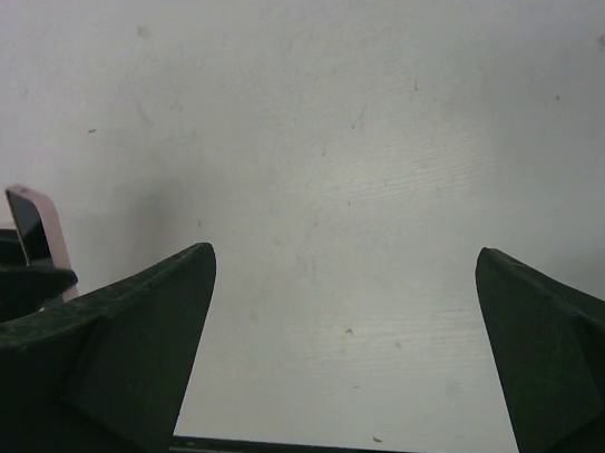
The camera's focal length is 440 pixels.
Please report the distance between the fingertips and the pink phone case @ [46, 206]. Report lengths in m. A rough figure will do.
0.32

